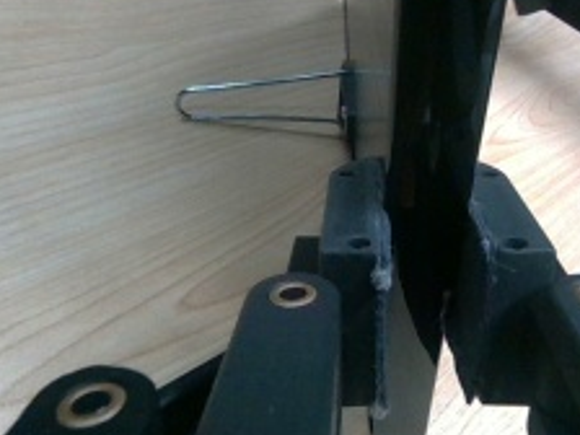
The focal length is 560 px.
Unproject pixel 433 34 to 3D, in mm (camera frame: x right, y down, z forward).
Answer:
(19, -24, 72)

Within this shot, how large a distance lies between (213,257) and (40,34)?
138 mm

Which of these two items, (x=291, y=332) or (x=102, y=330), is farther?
(x=102, y=330)

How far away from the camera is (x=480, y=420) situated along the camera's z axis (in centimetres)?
16.7

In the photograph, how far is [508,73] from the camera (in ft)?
1.149

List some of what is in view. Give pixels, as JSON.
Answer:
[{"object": "wire stand", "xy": [257, 102]}]

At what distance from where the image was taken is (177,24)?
0.938 feet

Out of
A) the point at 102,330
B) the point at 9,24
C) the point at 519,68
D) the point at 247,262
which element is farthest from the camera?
the point at 519,68

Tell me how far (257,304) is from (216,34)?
0.242 meters

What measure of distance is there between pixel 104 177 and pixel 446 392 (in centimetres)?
13.4

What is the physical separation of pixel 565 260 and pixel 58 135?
0.207 meters

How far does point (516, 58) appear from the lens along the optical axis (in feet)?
1.218

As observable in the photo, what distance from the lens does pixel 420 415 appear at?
0.384ft

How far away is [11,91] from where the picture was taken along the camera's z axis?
8.73 inches

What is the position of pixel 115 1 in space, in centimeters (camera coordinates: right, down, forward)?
(-8.6, -10.8, 28.7)

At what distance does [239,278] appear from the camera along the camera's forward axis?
0.186 m

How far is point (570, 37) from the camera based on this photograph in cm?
42.6

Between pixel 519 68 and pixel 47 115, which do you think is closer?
pixel 47 115
